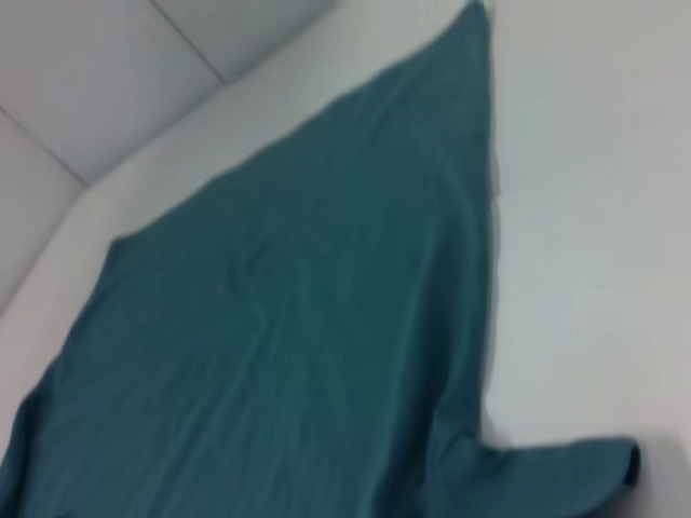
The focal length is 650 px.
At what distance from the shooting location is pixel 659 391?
255 mm

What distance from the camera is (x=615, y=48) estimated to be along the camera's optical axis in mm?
421

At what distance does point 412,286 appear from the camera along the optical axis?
1.268 ft

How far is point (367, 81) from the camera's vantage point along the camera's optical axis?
2.157 feet

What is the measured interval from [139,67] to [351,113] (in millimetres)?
563

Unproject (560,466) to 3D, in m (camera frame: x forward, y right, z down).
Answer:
(0.255, 0.081, 0.079)

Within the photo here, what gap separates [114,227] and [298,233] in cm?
48.1

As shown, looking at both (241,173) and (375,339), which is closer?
(375,339)

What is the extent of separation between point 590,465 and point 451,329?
0.357 feet

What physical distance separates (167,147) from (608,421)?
35.00 inches

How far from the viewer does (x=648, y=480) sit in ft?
0.77

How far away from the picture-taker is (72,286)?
86.3 cm

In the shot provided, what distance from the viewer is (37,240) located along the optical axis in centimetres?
111.7

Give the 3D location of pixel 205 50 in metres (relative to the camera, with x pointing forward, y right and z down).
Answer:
(1.012, -0.224, -0.326)

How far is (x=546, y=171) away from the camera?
38.5 cm

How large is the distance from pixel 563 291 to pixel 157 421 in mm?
308

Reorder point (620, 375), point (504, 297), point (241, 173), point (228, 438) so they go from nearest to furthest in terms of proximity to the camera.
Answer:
1. point (620, 375)
2. point (504, 297)
3. point (228, 438)
4. point (241, 173)

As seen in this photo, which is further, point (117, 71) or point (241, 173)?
point (117, 71)

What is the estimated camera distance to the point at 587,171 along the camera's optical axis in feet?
1.19

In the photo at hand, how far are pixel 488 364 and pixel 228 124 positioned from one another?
66.2cm

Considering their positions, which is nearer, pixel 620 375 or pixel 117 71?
pixel 620 375

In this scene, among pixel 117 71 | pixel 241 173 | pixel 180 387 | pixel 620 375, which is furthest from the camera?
pixel 117 71

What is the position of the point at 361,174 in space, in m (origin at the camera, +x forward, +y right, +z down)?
(0.528, 0.008, -0.071)
